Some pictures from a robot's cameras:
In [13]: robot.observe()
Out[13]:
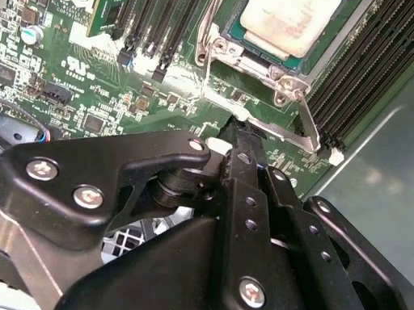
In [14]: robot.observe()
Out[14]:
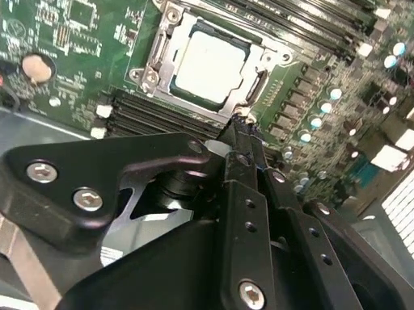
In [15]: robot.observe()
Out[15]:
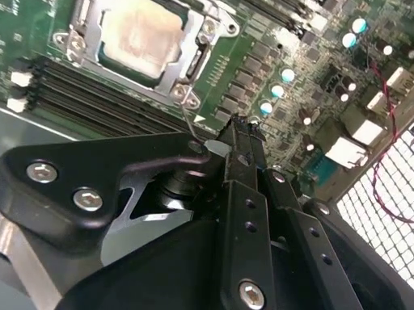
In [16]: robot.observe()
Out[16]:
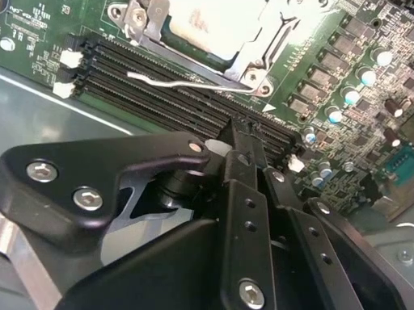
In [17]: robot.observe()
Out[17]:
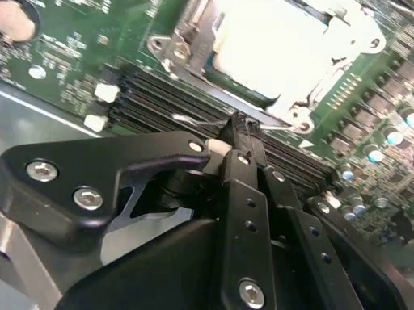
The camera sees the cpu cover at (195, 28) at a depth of 153 mm.
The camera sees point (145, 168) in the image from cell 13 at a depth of 94 mm.
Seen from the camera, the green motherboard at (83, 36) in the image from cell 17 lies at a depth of 165 mm.
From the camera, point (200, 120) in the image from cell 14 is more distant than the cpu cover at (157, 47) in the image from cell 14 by 35 mm.
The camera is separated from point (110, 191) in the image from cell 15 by 75 mm.
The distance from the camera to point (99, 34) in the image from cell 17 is 164 mm.
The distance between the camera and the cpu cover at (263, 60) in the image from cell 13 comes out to 186 mm.
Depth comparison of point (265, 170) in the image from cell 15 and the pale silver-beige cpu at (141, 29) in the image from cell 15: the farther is the pale silver-beige cpu at (141, 29) in the image from cell 15.
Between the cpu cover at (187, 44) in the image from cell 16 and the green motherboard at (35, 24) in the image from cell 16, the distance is 86 mm.
